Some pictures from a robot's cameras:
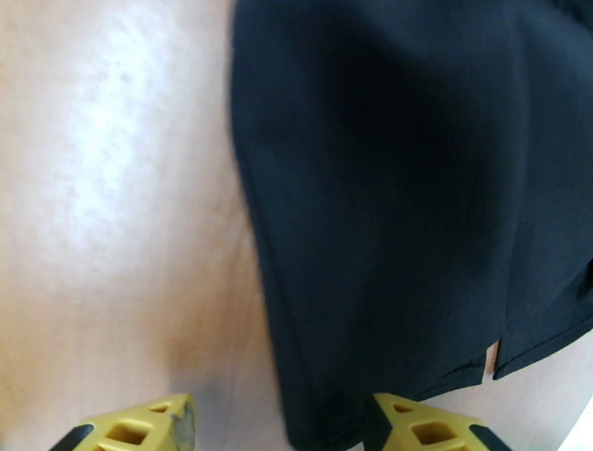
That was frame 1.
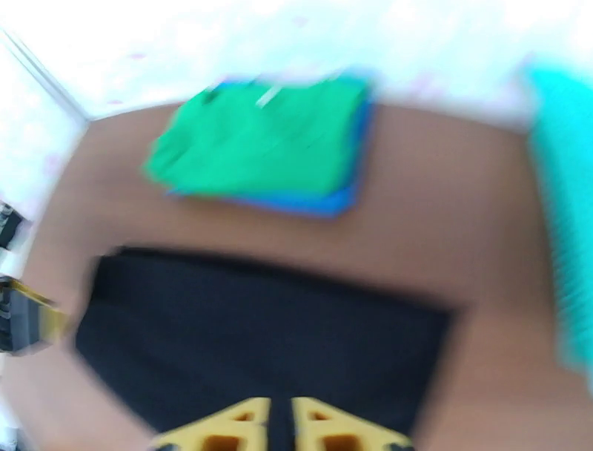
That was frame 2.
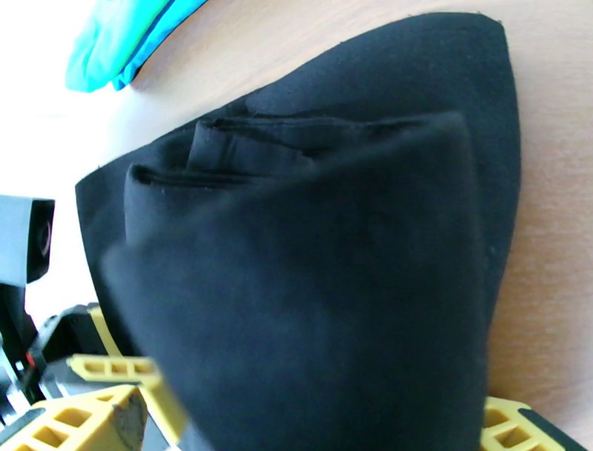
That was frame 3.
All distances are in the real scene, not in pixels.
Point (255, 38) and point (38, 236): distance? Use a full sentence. The real-world distance between point (255, 38) and point (38, 236) is approximately 14 centimetres.
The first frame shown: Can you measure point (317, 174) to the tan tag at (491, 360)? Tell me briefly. Straight-line distance, point (317, 174) to the tan tag at (491, 360): 14 centimetres.
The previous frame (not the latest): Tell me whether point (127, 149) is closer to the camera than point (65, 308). no
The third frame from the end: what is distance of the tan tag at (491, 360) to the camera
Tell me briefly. The depth of the tan tag at (491, 360) is 13 centimetres.
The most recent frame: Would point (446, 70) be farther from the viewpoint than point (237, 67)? no
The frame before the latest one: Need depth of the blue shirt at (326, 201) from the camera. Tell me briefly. The depth at the blue shirt at (326, 201) is 30 centimetres.
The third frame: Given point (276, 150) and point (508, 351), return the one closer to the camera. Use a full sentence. Comparing how far point (276, 150) and point (508, 351) are from the camera, the nearer is point (508, 351).
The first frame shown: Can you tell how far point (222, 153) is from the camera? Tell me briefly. Measured from the camera, point (222, 153) is 9 centimetres away.
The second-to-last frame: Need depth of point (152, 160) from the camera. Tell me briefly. The camera is separated from point (152, 160) by 35 centimetres.
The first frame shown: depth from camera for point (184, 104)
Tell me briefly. In camera coordinates, point (184, 104) has a depth of 8 centimetres.
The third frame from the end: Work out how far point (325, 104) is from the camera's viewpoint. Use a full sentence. The estimated depth of point (325, 104) from the camera is 9 centimetres.
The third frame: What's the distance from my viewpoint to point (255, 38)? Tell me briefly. From the lens, point (255, 38) is about 12 centimetres away.
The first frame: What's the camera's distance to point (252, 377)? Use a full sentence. Seen from the camera, point (252, 377) lies at a depth of 11 centimetres.
